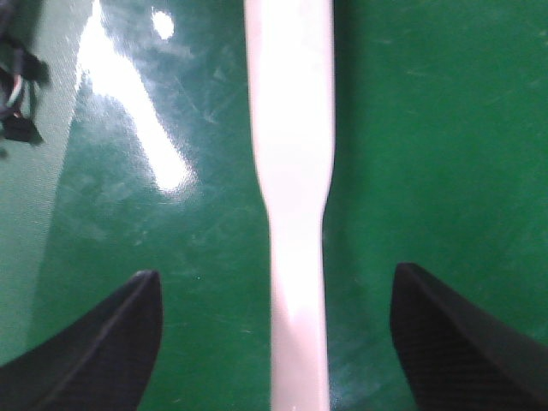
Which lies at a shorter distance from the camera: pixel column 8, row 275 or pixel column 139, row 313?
pixel column 139, row 313
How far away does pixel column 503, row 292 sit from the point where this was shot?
roughly 25.1 centimetres
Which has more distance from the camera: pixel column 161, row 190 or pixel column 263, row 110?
pixel column 161, row 190
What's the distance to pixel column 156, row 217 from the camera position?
roughly 24.9 centimetres
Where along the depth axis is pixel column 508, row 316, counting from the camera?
roughly 25.2 centimetres
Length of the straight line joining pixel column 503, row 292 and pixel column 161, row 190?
roughly 21.0 centimetres
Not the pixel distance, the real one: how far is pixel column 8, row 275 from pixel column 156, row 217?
roughly 9.4 centimetres
